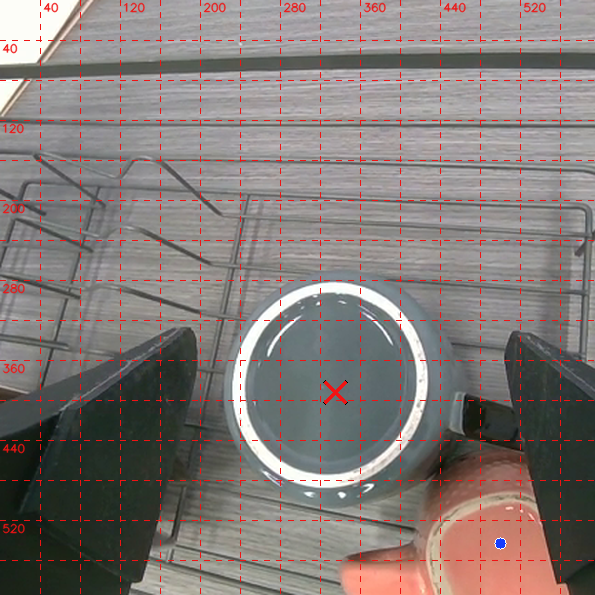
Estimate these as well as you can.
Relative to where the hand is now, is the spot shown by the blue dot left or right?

right

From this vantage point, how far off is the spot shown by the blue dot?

about 15.8 centimetres

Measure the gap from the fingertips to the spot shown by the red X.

about 4.3 centimetres

